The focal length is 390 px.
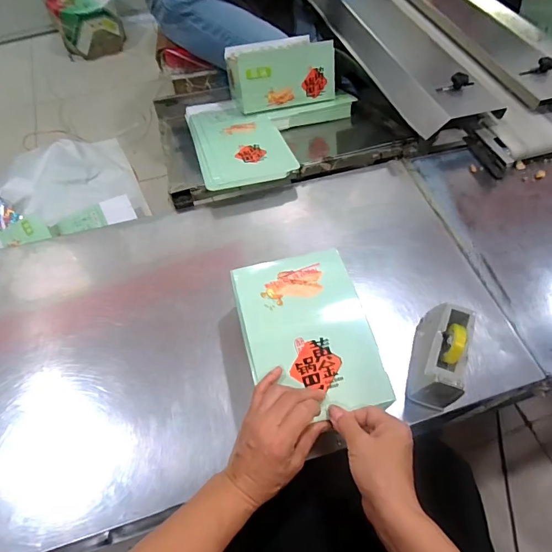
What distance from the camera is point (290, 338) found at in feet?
1.699

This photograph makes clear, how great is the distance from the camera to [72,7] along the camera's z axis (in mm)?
1817

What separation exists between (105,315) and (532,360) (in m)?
0.713

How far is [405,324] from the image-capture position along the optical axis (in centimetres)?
67.7

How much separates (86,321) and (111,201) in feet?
2.616

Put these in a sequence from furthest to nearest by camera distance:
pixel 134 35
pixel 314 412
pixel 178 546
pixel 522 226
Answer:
pixel 134 35 → pixel 522 226 → pixel 314 412 → pixel 178 546

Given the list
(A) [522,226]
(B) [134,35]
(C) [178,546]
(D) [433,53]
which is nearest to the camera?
(C) [178,546]

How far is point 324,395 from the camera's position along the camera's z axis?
0.480m

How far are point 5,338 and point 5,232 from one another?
2.597 feet

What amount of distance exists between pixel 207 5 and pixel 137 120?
0.657m

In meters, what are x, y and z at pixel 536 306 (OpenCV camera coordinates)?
(0.456, 0.053, 0.688)

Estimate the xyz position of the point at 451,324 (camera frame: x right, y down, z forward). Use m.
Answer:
(0.249, 0.069, 0.559)

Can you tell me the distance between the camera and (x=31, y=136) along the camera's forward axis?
5.145 feet

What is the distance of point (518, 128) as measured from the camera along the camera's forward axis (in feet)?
2.932

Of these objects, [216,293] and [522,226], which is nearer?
[216,293]

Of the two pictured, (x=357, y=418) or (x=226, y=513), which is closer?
(x=226, y=513)

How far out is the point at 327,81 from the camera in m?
0.985

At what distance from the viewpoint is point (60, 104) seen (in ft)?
5.667

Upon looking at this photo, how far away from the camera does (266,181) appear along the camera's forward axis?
79.1cm

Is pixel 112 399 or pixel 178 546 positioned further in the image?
pixel 112 399

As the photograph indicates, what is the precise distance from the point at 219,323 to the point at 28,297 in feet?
1.110

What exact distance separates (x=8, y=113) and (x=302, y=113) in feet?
4.430

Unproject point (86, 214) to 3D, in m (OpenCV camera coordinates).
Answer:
(-0.618, -0.201, 1.286)
